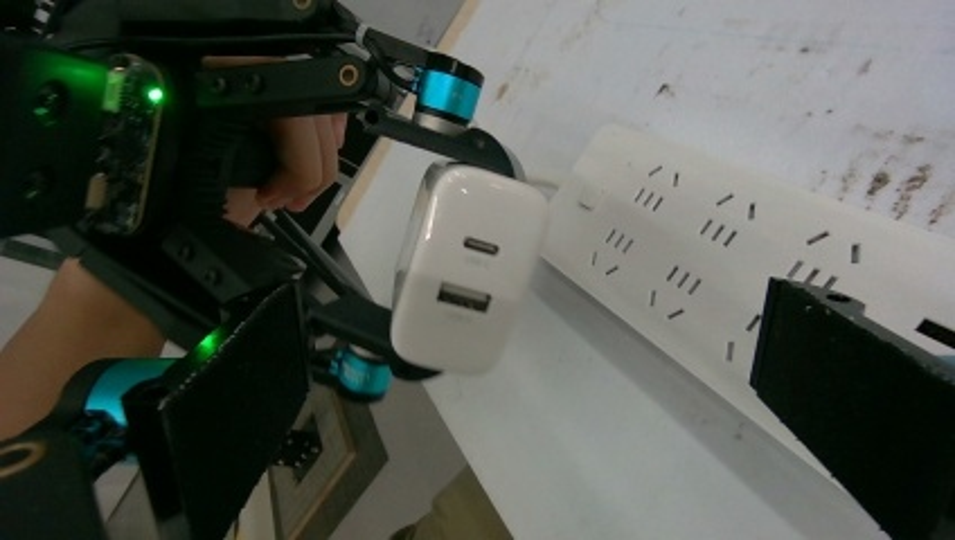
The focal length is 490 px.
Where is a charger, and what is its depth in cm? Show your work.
Location: (467, 271)
Edge pixels: (434, 368), (492, 175)
Size in the image = sqrt((492 - 434)^2 + (368 - 175)^2) = 202 px
Real size ≈ 4.8 cm
Distance from the camera = focal length * real size / size in the image = 490 * 4.8 / 202 = 11.6 cm
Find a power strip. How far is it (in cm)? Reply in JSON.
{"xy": [699, 253], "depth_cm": 21.6}
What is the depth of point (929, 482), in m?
0.062
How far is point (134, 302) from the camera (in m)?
0.141
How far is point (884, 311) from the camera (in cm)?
16.2
